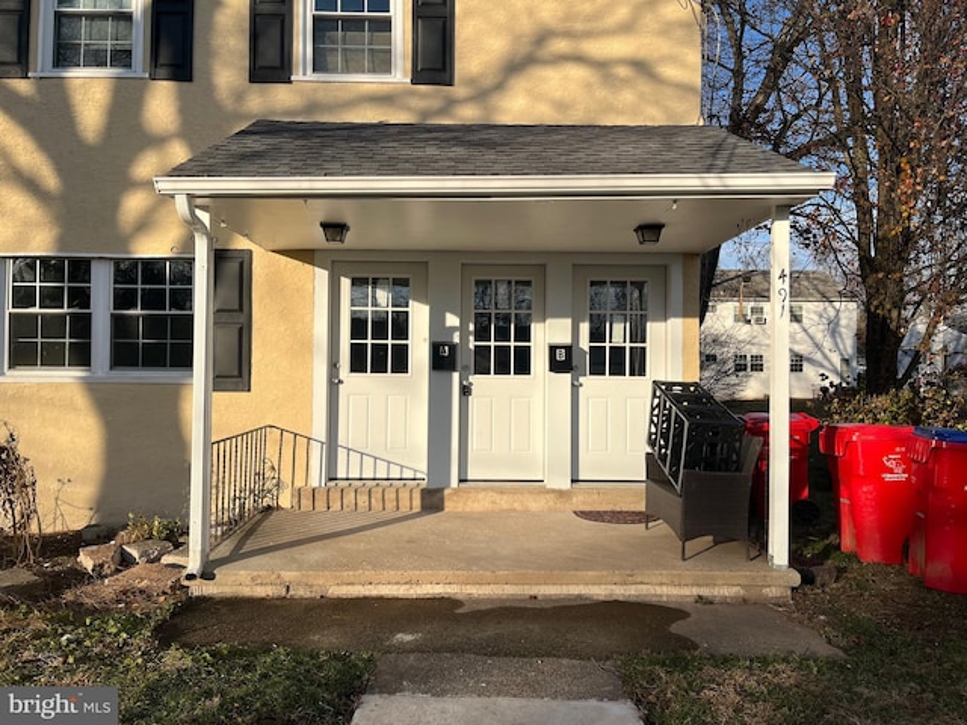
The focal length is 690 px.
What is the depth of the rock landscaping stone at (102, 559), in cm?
540.2
